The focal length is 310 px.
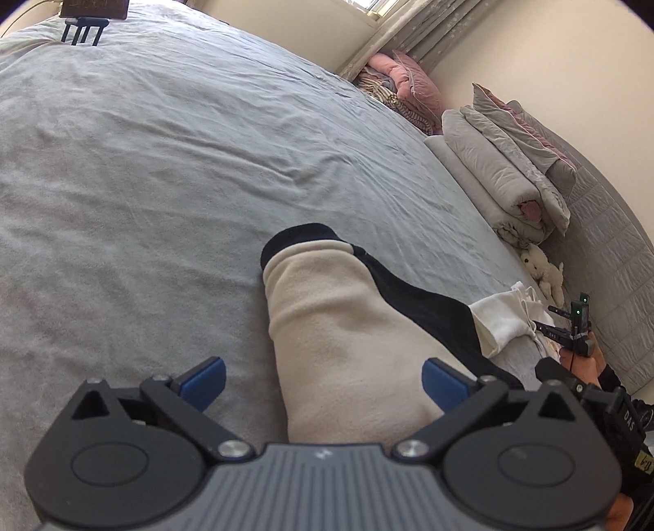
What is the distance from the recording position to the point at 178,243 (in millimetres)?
189

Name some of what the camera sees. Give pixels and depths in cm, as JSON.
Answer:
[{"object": "grey bed", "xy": [163, 184], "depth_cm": 21.0}, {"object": "cream garment", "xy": [507, 322], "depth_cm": 47.6}, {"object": "small plush toy", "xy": [543, 269], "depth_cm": 98.6}]

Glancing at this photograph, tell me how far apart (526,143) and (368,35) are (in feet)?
5.366

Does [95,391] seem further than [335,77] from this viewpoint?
No

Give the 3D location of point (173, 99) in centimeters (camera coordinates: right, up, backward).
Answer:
(-18.5, 23.4, -29.3)

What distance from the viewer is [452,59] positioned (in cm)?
189.7

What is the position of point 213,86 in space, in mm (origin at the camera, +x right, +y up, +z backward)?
(-165, 304, -367)

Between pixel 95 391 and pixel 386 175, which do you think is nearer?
pixel 95 391

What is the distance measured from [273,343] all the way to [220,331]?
35mm

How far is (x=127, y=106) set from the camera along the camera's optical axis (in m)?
0.233

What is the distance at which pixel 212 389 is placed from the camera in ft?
0.392

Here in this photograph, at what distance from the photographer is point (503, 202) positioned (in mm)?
958

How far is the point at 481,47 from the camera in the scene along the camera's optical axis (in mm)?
1650

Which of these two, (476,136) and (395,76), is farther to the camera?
(395,76)

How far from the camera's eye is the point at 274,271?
0.630 ft

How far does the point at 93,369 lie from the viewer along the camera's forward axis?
113 mm

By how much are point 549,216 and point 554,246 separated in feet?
0.828

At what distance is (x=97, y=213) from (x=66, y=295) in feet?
0.222
